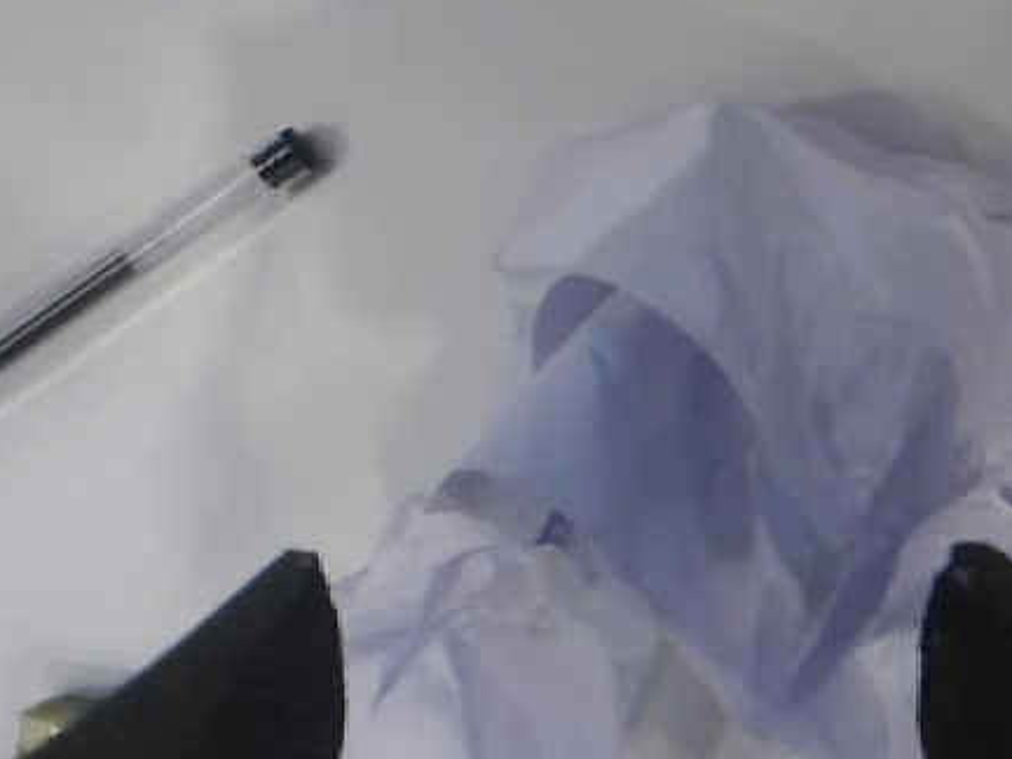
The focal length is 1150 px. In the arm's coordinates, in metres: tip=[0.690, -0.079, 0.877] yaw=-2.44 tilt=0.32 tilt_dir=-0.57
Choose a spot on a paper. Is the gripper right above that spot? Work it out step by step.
Paper: at (795, 528)
Going straight down, the gripper lands at: (624, 578)
Offset right in the picture: about 0.020 m
Offset up in the picture: about 0.003 m
Picture right, in the arm's axes = (cos(yaw), sin(yaw)) = (cos(-2.44), sin(-2.44)) = (-0.764, -0.645)
Picture up, in the arm's axes = (-sin(yaw), cos(yaw)) = (0.645, -0.764)
Move = offset right * picture right + offset up * picture up = 0.020 * (-0.764, -0.645) + 0.003 * (0.645, -0.764) = (-0.013, -0.015) m
New position = tip + move = (0.690, -0.079) + (-0.013, -0.015) = (0.677, -0.094) m
Length of the move = sqrt((-0.013)^2 + (-0.015)^2) = 0.01985 m
Lined up (within 0.02 m)? 0.01985 < 0.02, so yes
